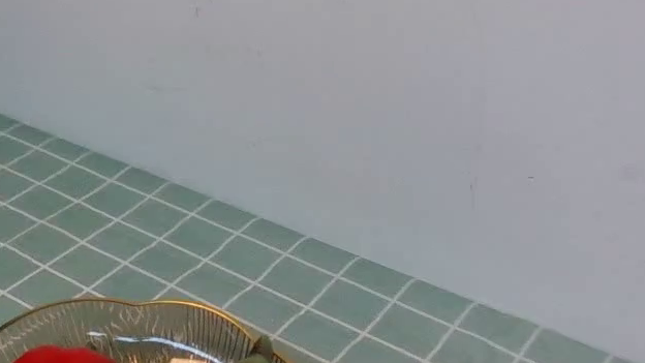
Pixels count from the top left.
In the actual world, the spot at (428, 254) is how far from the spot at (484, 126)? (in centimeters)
11.0 cm
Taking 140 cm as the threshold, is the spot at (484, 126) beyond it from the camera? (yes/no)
No
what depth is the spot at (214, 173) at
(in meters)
0.730 m
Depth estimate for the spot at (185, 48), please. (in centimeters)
68.7 cm
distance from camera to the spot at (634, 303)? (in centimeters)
58.7 cm
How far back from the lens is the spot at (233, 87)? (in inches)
26.8 in
